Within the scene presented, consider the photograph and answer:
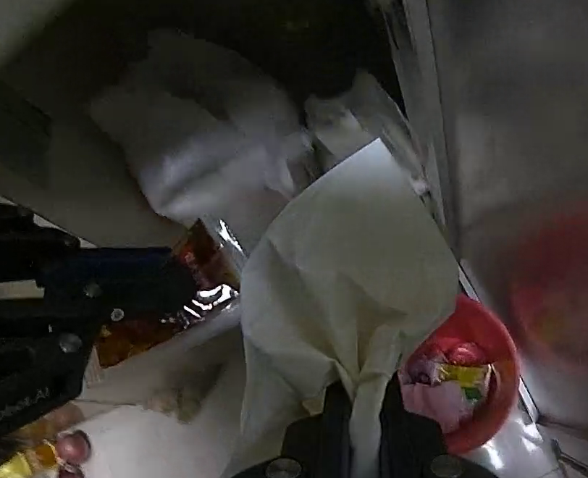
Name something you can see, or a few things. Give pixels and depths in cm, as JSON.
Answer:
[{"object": "red bin", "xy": [491, 331], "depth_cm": 52.7}, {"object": "bunched white tissue", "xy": [342, 280], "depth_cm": 11.5}]

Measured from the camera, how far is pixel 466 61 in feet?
0.718

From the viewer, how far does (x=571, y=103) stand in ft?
0.434

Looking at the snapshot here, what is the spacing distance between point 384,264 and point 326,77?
463mm

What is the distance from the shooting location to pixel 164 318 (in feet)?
0.533

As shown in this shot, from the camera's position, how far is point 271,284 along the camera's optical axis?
0.402ft

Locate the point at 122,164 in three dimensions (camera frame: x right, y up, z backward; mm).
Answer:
(-218, 96, -523)

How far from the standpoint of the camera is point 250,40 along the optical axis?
18.62 inches

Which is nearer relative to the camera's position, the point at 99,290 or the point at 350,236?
the point at 350,236

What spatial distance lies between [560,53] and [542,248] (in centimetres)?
17.5

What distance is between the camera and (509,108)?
0.655 feet

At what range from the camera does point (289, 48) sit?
0.489 m

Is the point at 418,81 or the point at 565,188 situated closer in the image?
the point at 565,188

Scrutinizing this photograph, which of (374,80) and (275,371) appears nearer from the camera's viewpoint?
(275,371)

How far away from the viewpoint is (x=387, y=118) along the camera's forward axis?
515 mm

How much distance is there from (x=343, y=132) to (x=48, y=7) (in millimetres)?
403

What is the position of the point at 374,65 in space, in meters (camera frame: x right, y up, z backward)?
(0.092, 0.213, -0.504)

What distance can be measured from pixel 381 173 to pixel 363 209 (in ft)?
0.040
